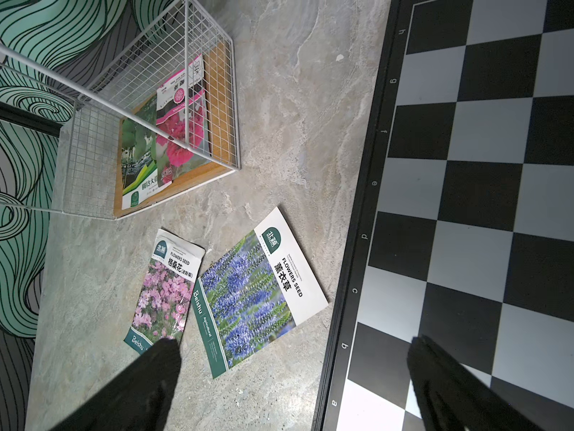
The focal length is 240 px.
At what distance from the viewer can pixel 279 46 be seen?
0.31m

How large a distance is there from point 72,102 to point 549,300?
3.194 ft

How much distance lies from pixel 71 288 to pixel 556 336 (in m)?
0.73

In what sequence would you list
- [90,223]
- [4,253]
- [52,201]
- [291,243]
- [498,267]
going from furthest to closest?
[52,201], [4,253], [90,223], [291,243], [498,267]

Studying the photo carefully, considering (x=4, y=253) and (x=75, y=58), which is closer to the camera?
(x=75, y=58)

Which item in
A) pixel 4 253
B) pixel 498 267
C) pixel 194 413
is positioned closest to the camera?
pixel 498 267

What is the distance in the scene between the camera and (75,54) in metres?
0.53

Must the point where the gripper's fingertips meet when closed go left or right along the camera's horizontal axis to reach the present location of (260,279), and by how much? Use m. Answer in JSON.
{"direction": "left", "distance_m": 0.031}

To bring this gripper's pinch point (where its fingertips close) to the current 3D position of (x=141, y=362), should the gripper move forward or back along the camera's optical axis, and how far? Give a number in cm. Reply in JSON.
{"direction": "back", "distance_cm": 1.7}

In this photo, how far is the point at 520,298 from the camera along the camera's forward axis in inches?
5.54

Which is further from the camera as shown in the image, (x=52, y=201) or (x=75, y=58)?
(x=52, y=201)

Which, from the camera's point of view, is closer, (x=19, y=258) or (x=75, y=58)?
(x=75, y=58)

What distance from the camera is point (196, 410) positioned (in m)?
0.30

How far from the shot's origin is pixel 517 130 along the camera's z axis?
0.498ft

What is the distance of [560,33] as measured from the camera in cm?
14.7

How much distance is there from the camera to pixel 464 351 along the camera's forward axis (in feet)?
0.49

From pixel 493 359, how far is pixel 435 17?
229mm

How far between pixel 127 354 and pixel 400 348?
41.4cm

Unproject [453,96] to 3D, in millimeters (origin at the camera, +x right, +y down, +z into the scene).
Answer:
(121, -80, 173)

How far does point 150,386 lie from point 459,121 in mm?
223

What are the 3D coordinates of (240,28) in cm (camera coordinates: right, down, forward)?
(-6.9, -25.9, 35.6)

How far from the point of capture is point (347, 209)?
0.24 m

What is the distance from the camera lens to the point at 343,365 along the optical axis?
0.606ft

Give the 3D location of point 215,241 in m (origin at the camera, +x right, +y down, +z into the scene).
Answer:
(-0.094, 0.031, 0.322)

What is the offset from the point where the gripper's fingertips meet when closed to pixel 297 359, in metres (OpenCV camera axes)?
(0.009, 0.084, 0.147)

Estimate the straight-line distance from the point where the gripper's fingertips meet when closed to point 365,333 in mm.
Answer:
107

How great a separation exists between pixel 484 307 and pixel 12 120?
1028mm
